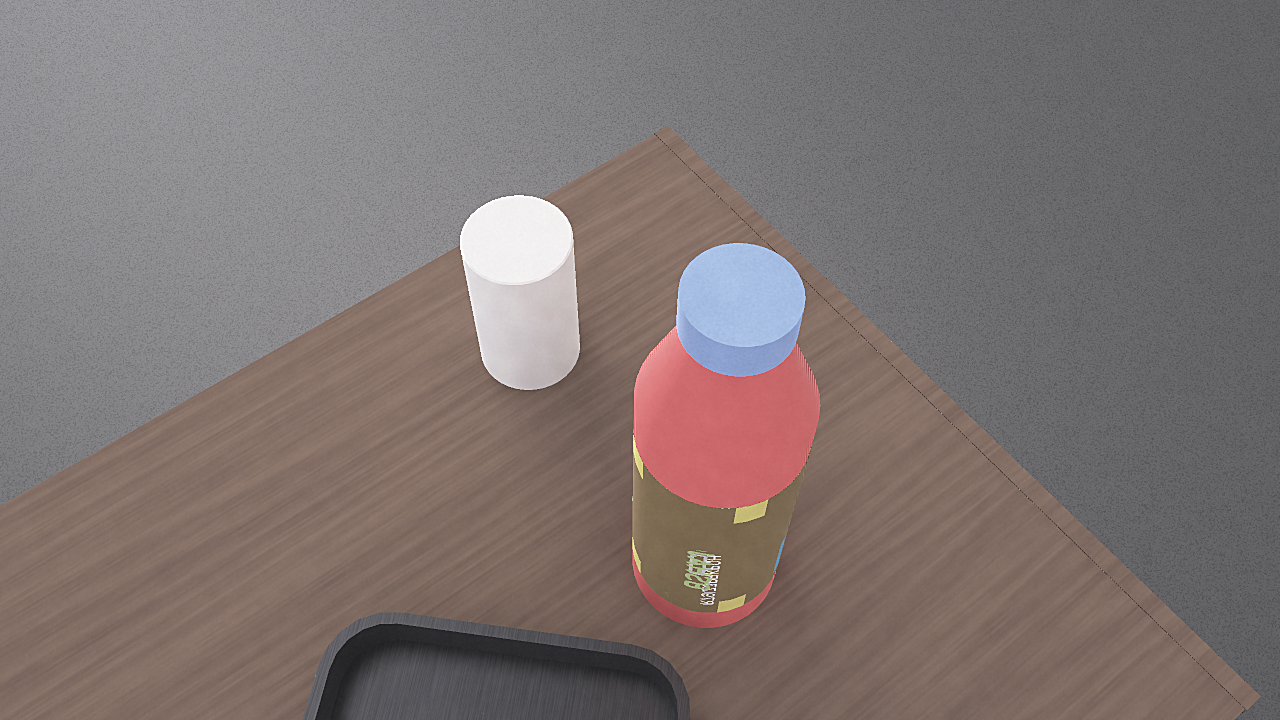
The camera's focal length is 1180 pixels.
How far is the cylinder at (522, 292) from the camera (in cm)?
40.5
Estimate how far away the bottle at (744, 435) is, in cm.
31.5
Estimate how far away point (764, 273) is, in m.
0.281
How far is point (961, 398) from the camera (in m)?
1.310
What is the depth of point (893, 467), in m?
0.435
